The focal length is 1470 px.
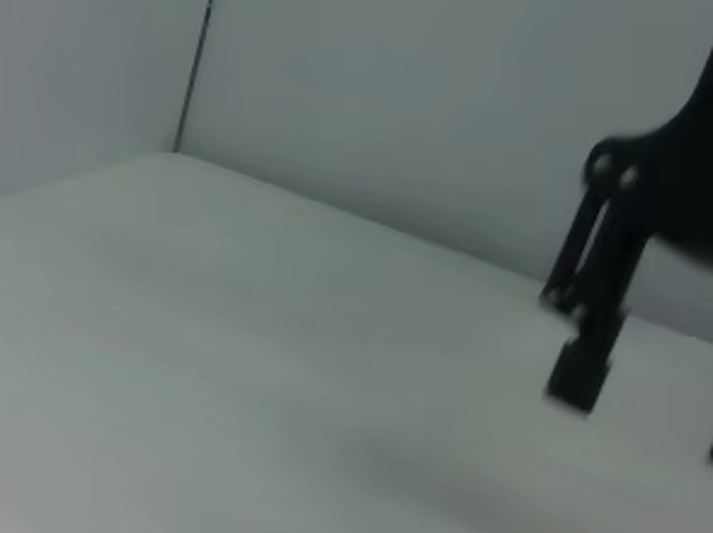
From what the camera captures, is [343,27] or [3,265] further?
[343,27]

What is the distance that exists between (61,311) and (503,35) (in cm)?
32.3

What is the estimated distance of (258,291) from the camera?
0.725 metres

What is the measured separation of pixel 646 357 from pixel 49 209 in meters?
0.319

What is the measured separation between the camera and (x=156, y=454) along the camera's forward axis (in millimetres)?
541

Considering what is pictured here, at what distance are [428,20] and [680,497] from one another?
1.096 feet

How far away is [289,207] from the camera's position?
87.2 cm

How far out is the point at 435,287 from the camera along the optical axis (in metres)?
0.802

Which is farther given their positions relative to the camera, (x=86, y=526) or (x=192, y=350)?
(x=192, y=350)

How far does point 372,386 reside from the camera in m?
0.652

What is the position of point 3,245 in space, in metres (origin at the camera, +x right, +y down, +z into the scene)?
(-0.169, -0.010, 0.696)

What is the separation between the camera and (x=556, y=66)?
0.829m

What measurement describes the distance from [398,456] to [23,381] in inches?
5.99

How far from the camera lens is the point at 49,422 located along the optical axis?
1.776 ft

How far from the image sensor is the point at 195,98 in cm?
91.0

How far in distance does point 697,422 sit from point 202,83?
368 mm

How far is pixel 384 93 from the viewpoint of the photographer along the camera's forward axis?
2.851 ft

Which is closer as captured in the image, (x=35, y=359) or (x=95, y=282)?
(x=35, y=359)

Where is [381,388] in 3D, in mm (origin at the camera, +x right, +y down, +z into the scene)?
(11, 54, 652)

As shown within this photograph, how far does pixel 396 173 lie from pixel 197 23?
0.150 meters

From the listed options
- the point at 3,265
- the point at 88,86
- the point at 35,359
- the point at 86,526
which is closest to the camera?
the point at 86,526

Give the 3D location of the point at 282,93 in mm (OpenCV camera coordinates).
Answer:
(-44, -105, 891)

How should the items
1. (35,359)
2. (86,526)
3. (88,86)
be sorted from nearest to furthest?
(86,526)
(35,359)
(88,86)
